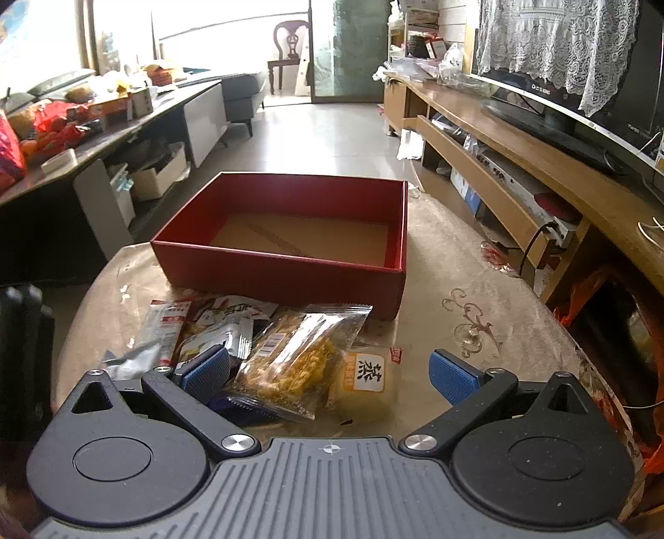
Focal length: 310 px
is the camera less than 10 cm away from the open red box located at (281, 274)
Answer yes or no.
no
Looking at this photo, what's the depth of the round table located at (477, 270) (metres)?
0.355 m
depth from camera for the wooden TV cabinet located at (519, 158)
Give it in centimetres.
38.7 cm
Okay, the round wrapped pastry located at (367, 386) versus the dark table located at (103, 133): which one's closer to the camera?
the round wrapped pastry
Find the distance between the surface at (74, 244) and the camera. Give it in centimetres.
48.6 cm
